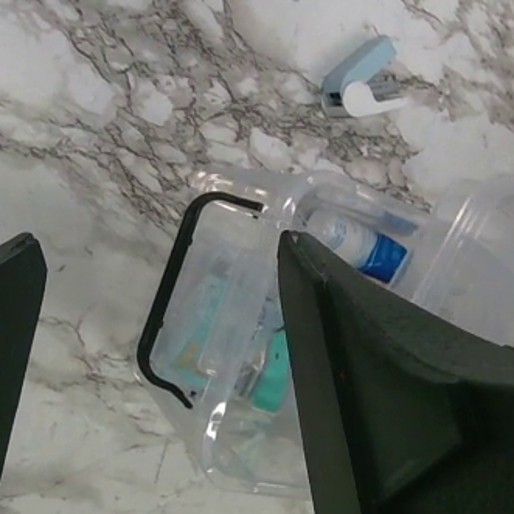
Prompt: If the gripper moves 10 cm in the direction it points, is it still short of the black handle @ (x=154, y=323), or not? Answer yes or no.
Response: No.

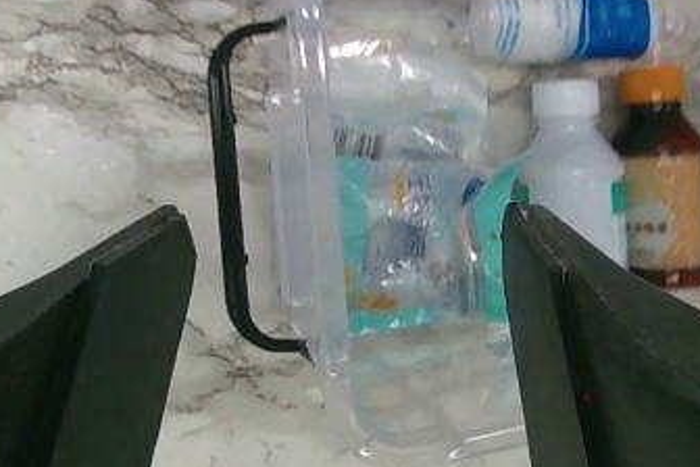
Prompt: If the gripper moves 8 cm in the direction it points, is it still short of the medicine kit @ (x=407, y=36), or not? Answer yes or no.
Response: Yes.

